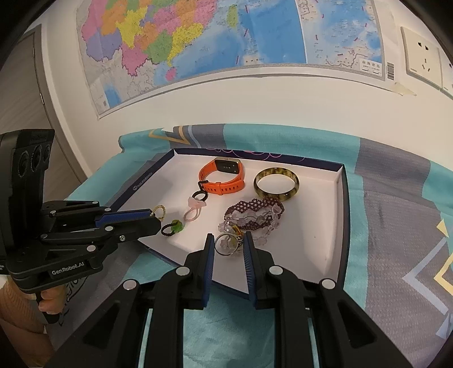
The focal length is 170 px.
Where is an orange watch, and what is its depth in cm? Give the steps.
Position in the image: (228, 165)
Endpoints: (198, 176), (244, 176)
Apparent size = 244 - 198 = 46 px
Physical size: about 6.9 cm
Distance = focal length * physical size / apparent size = 170 * 6.9 / 46 = 25.5 cm
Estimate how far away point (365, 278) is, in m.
0.113
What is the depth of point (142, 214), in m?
0.149
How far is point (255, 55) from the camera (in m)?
0.213
